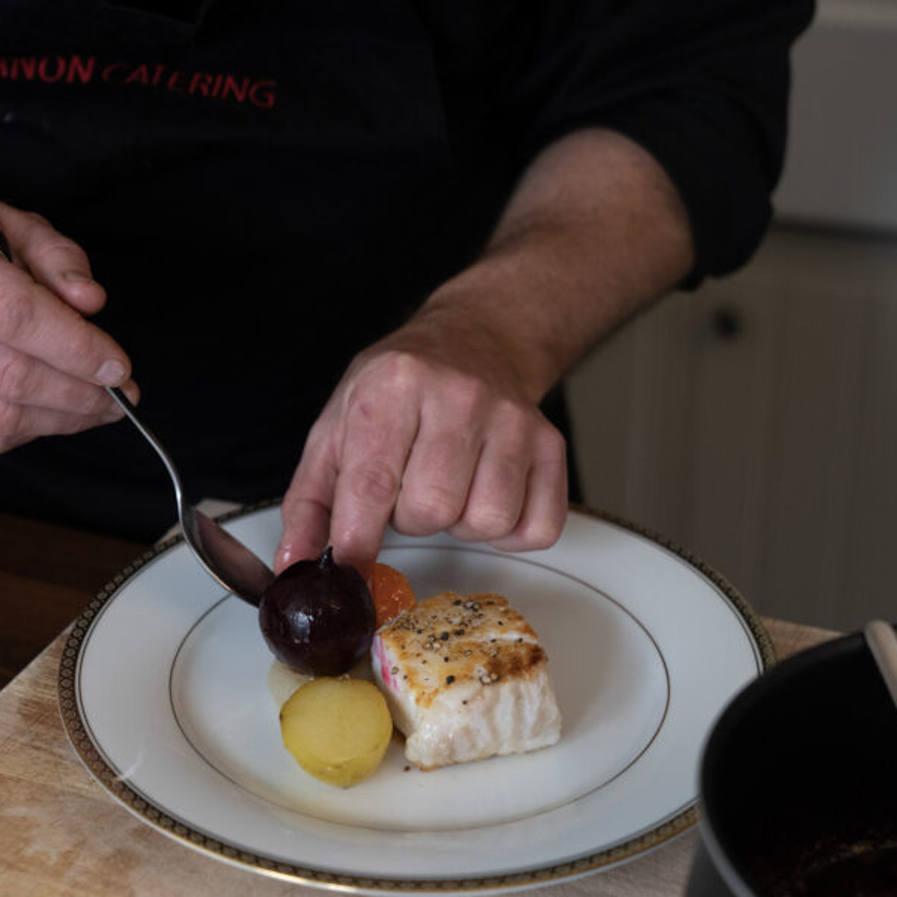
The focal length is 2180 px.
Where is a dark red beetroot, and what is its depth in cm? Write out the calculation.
Position in the image: (318, 616)
Edge pixels: (310, 560), (327, 675)
Span in the image = sqrt((327 - 310)**2 + (675 - 560)**2) = 116 px
Actual span ~ 4.3 cm
Depth = focal length * actual span / span in the image = 2180 * 4.3 / 116 = 80.8 cm
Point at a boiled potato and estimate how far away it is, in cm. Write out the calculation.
Position in the image: (336, 729)
Edge pixels: (289, 699), (383, 757)
Span in the image = sqrt((383 - 289)**2 + (757 - 699)**2) = 110 px
Actual span ~ 3.9 cm
Depth = focal length * actual span / span in the image = 2180 * 3.9 / 110 = 77.3 cm
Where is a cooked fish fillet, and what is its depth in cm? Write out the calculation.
Position in the image: (465, 681)
Edge pixels: (384, 625), (554, 742)
Span in the image = sqrt((554 - 384)**2 + (742 - 625)**2) = 206 px
Actual span ~ 7.5 cm
Depth = focal length * actual span / span in the image = 2180 * 7.5 / 206 = 79.4 cm
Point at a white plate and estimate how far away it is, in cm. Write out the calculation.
Position in the image: (408, 820)
Edge pixels: (71, 736), (769, 658)
Span in the image = sqrt((769 - 71)**2 + (736 - 658)**2) = 702 px
Actual span ~ 25.8 cm
Depth = focal length * actual span / span in the image = 2180 * 25.8 / 702 = 80.1 cm
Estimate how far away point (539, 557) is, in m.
0.905
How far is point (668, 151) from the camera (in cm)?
110.6
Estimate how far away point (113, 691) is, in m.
0.804
